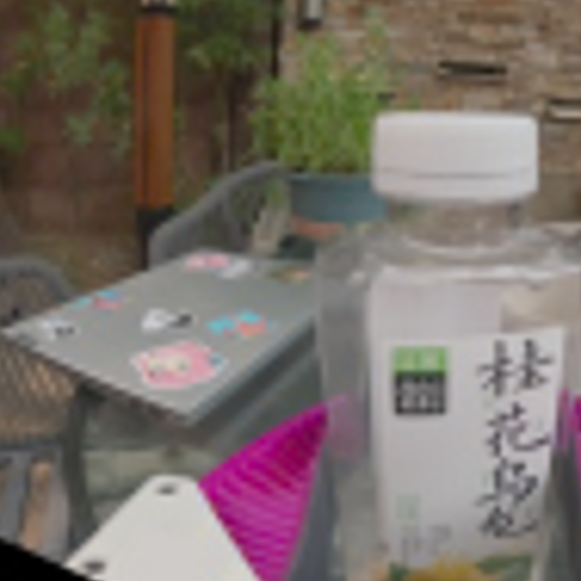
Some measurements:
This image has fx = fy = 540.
Prompt: how far away is the point at (231, 27) from the camera in this shot
[meters]
Response: 2.25 meters

Prompt: Compute the depth difference, the point at (207, 361) minus the point at (497, 145). [meters]
Response: 0.29 meters

Prompt: Range to the point at (349, 3)? [meters]
Response: 2.79 meters

